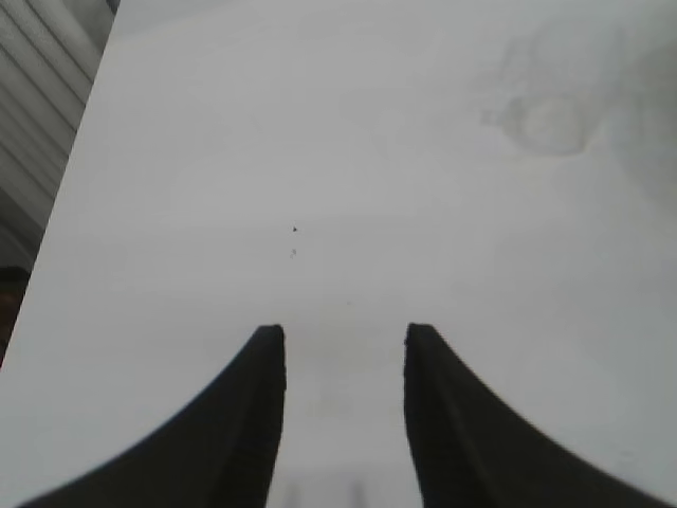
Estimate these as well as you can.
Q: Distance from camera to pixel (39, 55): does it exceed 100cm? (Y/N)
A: N
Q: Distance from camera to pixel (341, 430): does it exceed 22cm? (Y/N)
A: Y
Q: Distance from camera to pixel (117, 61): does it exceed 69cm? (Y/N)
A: N
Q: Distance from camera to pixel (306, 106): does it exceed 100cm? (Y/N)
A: N
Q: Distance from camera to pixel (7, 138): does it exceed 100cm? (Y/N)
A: N
